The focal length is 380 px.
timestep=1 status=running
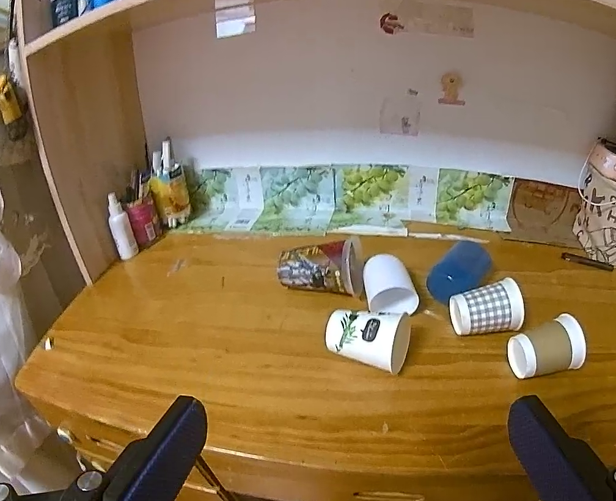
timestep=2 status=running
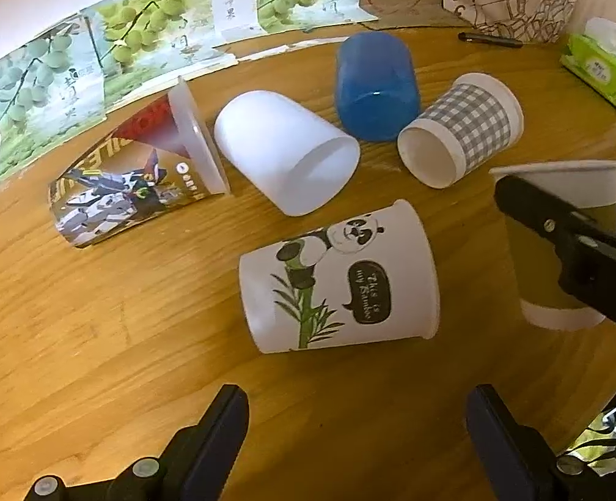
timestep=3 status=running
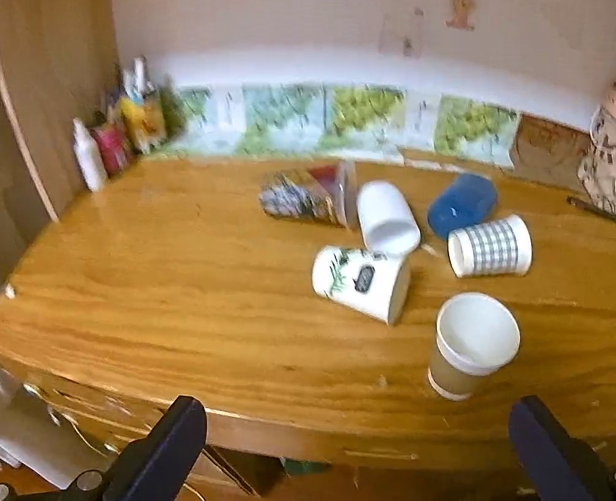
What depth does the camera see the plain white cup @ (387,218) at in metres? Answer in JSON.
{"estimate_m": 0.419}
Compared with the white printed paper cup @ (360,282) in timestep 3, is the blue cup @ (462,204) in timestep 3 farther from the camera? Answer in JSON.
{"estimate": true}
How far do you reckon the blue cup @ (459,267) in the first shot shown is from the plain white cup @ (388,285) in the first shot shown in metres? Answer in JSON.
{"estimate_m": 0.114}
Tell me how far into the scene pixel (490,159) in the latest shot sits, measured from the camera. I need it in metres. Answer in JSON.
{"estimate_m": 0.634}
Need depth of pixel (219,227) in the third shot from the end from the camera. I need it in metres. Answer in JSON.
{"estimate_m": 0.769}
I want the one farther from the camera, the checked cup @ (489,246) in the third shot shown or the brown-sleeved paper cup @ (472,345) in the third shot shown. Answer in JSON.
{"estimate": "checked cup"}
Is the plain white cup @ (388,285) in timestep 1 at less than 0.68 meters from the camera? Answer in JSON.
{"estimate": true}
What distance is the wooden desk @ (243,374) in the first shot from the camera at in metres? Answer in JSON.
{"estimate_m": 0.437}
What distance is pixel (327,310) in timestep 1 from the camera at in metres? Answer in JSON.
{"estimate_m": 0.523}
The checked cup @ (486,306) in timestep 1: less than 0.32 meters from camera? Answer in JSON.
{"estimate": false}
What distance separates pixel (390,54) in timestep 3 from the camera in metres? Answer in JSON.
{"estimate_m": 0.576}
